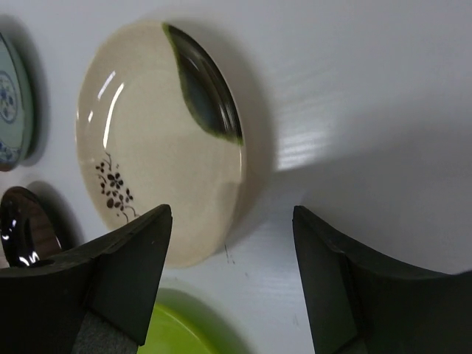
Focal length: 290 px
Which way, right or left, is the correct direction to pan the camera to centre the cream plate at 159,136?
Left.
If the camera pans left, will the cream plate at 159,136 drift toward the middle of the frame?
Yes.
